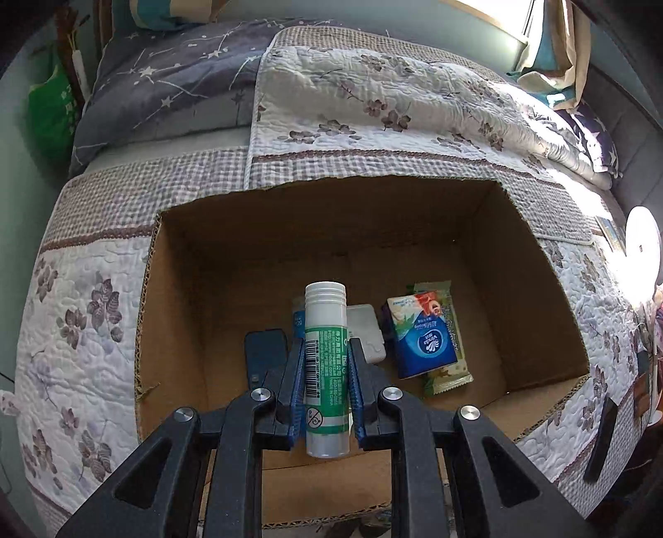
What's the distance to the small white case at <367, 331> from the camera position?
Depth: 8.5 inches.

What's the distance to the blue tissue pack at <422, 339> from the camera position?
Depth: 7.9 inches.

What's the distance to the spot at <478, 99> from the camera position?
Depth: 16.9 inches.

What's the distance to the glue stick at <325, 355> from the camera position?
Depth: 4.1 inches.

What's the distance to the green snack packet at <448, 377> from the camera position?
Depth: 8.4 inches.

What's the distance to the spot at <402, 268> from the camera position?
Depth: 10.9 inches.

